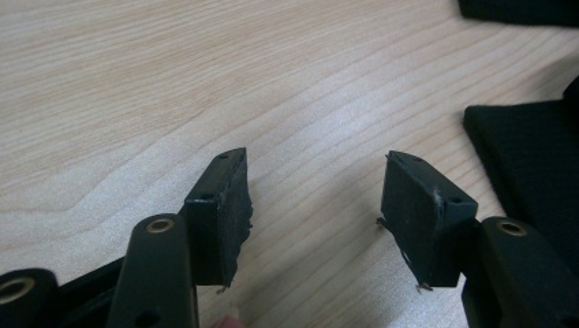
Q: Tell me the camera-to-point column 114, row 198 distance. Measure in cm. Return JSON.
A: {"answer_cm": 10.5}
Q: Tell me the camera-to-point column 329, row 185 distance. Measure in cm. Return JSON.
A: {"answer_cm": 11.4}
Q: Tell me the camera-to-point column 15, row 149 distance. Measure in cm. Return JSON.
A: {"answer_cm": 10.9}
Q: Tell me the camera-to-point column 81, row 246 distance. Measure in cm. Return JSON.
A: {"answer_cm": 9.8}
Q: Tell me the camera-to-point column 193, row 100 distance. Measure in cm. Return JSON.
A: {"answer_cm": 12.3}
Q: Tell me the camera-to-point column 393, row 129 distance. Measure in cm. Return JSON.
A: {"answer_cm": 12.6}
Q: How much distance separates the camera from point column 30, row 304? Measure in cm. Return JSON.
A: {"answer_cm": 4.9}
